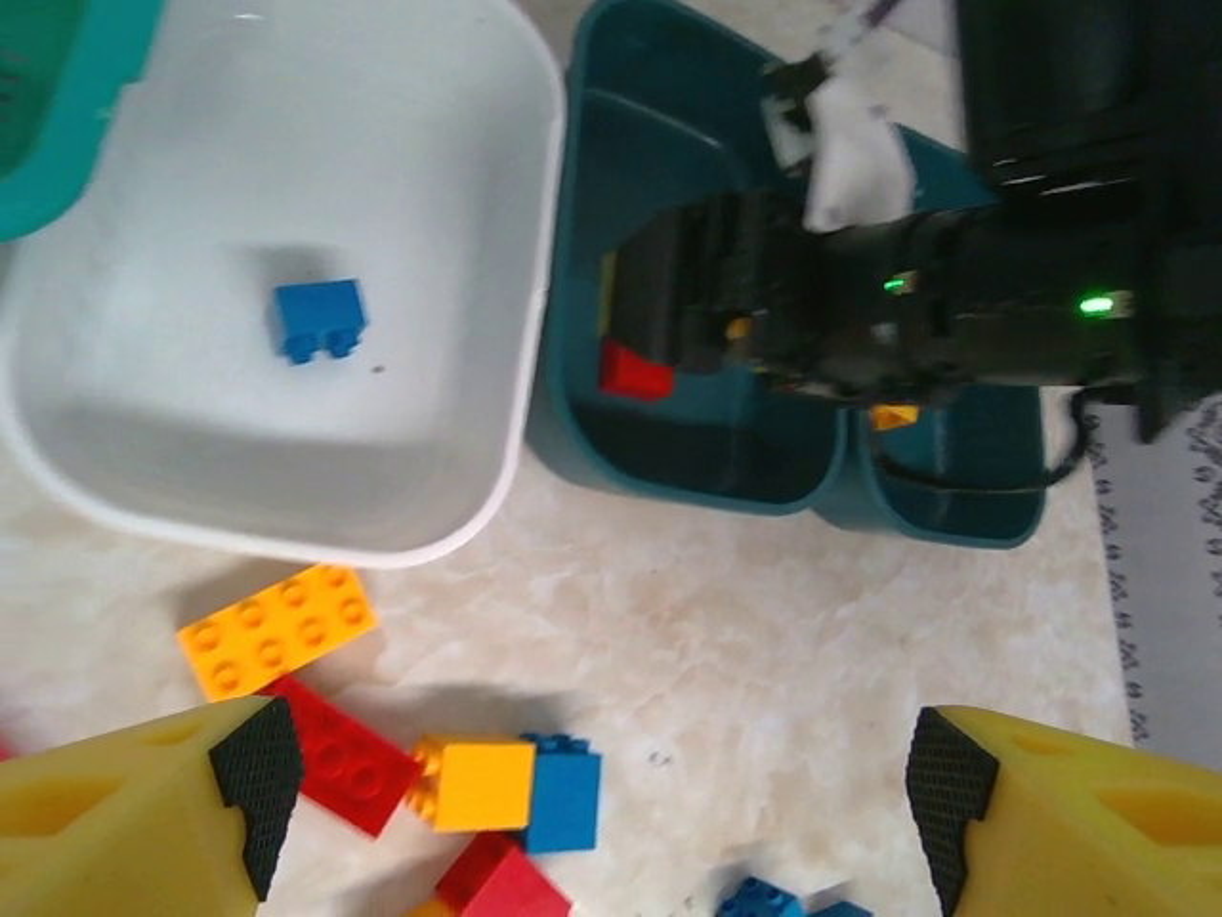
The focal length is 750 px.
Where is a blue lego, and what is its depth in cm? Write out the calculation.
Pixel: (319, 314)
Endpoints: (280, 326), (364, 316)
Size in pixels = sqrt((364 - 280)**2 + (326 - 316)**2) = 85 px
Real size ~ 3.1 cm
Distance = focal length * real size / size in pixels = 750 * 3.1 / 85 = 27.4 cm
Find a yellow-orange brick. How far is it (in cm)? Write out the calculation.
Pixel: (270, 635)
Endpoints: (259, 592), (297, 667)
Size in pixels = sqrt((297 - 259)**2 + (667 - 592)**2) = 84 px
Real size ~ 3.1 cm
Distance = focal length * real size / size in pixels = 750 * 3.1 / 84 = 27.7 cm
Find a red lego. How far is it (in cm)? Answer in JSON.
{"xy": [358, 774], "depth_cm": 28.0}
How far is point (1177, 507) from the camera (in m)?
0.625
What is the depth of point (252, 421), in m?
0.298
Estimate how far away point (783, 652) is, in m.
0.417
